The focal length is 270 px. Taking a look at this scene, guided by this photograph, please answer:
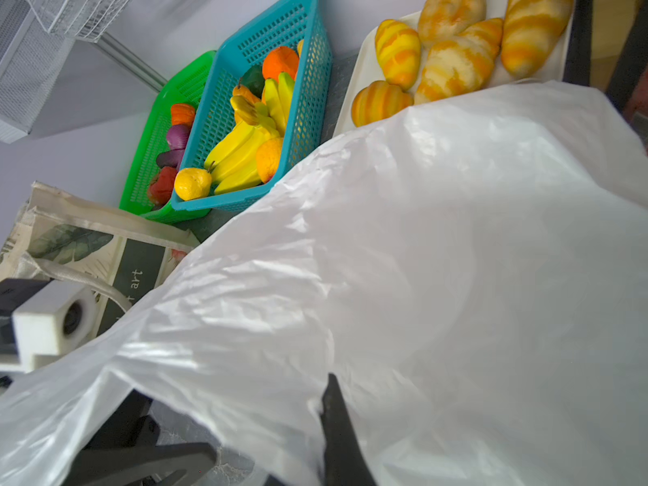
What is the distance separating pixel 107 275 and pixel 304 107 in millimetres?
375

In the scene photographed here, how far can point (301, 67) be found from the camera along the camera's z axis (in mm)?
363

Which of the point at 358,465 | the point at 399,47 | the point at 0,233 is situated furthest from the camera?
the point at 0,233

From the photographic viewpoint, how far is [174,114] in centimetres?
67.6

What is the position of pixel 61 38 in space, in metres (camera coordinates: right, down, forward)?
(-0.445, -0.325, 0.442)

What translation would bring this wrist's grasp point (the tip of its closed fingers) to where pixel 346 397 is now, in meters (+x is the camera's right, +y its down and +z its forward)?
(0.013, 0.019, 0.032)

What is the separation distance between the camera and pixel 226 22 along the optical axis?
0.51 meters

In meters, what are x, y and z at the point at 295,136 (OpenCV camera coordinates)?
(-0.038, -0.135, 0.362)

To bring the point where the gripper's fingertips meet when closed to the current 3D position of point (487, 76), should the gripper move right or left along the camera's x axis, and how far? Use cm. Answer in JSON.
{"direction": "right", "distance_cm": 18.9}

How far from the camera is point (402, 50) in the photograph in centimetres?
36.9

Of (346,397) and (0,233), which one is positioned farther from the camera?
(0,233)

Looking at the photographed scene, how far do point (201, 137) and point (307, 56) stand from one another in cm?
25.1

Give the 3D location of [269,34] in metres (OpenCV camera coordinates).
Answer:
(-0.103, -0.366, 0.497)

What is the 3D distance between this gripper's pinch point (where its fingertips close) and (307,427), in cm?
1.5

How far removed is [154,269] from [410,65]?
495 mm

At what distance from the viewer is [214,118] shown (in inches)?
20.59

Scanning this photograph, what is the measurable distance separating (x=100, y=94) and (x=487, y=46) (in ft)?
2.58

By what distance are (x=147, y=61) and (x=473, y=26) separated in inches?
28.74

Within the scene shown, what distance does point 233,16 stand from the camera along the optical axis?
1.634 feet

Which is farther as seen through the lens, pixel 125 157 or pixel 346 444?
pixel 125 157

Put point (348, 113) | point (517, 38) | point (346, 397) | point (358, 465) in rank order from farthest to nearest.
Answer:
point (348, 113) → point (517, 38) → point (346, 397) → point (358, 465)

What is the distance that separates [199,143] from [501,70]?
1.558 feet

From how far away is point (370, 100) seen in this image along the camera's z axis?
35.7 centimetres

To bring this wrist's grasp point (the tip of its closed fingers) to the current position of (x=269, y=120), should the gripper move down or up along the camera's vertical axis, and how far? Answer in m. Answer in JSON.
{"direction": "up", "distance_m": 0.220}

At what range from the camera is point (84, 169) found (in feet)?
1.99

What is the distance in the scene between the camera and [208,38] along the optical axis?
55.7cm

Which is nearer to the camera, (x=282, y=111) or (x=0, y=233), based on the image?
(x=282, y=111)
